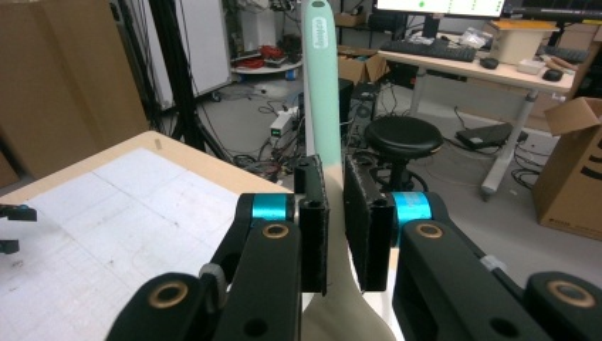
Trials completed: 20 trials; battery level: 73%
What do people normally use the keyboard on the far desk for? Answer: Typing on a computer
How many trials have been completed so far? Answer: 20 trials
how far away is the surface at [226, 53] from the camera in this shot
Give it in centimetres. Number only. Answer: 286
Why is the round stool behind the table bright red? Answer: The round stool is actually black, not bright red.
Is it the surface at [77, 327] or the surface at [189, 49] that's farther from the camera? Answer: surface at [189, 49]
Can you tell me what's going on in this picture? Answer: A black robotic gripper holds a utensil with a pale green handle above a white-topped table, in a cluttered room with a desk, a stool, cables and cardboard boxes.
depth of the mint-green handle located at [320, 85]
Give it in centimetres. Number only. Answer: 11
